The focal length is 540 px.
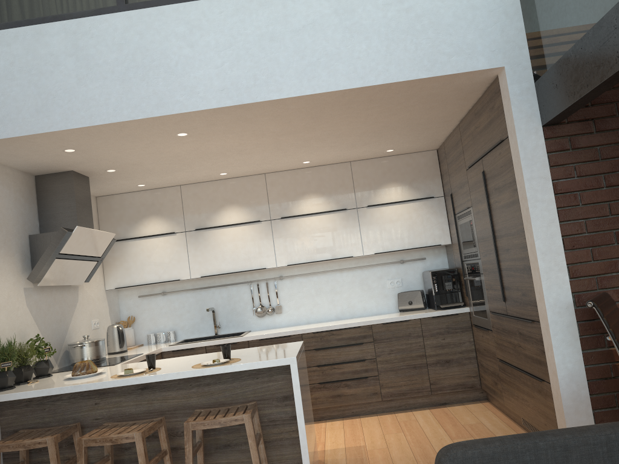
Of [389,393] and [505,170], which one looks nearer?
[505,170]

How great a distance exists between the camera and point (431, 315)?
16.0ft

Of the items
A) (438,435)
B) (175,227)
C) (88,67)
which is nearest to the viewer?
(88,67)

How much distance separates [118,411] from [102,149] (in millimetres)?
1799

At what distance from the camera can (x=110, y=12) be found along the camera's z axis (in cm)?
339

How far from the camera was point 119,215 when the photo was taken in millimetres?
5380

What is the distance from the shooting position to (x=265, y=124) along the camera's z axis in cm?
374

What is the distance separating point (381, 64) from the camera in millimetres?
3262

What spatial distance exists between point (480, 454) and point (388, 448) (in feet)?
7.39

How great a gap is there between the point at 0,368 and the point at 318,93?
263 centimetres

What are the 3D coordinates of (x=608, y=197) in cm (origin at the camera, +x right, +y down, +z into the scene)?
(175, -20, 314)

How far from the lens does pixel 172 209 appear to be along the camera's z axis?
17.6 ft

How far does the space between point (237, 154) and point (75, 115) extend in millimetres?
1445

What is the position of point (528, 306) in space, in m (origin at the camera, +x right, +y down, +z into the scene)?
(1.38, 0.47, 3.37)

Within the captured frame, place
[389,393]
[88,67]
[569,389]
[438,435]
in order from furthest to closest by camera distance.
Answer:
1. [389,393]
2. [438,435]
3. [88,67]
4. [569,389]

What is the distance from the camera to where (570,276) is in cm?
311

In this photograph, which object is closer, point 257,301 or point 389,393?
point 389,393

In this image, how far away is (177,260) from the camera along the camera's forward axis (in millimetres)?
5318

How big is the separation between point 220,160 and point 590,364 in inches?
123

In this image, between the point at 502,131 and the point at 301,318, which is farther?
the point at 301,318

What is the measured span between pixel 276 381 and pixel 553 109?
229cm

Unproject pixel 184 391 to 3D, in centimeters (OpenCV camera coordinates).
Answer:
(-78, 100, 336)

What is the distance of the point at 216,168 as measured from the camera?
16.0 ft
